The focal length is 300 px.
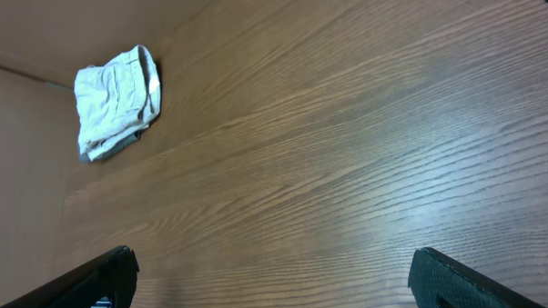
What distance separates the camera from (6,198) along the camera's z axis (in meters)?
0.84

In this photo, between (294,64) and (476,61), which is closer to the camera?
(476,61)

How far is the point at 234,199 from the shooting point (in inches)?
21.50

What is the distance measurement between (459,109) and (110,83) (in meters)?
0.83

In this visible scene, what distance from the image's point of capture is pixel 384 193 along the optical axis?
0.40 metres

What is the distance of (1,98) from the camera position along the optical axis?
881 millimetres

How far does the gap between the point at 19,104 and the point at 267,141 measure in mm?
881

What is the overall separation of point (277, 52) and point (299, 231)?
1.147 feet

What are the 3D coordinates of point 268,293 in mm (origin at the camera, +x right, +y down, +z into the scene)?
(-8, 217, 457)

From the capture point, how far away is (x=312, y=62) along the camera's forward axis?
531 mm

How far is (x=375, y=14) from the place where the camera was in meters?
0.48

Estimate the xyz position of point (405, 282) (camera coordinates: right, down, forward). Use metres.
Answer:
(0.161, 0.157, 0.359)

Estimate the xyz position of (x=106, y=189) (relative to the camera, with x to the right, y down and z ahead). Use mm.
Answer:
(-463, 99, 813)

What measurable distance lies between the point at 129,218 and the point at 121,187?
0.336ft

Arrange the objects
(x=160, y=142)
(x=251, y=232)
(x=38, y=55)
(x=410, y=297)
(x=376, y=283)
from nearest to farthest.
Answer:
1. (x=410, y=297)
2. (x=376, y=283)
3. (x=251, y=232)
4. (x=160, y=142)
5. (x=38, y=55)

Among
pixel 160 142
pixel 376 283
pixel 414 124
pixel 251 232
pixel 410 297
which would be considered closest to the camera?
pixel 410 297

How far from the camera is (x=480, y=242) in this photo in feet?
1.08

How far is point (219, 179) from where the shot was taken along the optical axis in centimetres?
58.0

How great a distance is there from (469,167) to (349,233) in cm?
17.2

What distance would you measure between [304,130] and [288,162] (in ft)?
0.20

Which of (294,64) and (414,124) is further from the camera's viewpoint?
(294,64)

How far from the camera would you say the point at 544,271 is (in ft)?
0.97

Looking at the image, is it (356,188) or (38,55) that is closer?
(356,188)
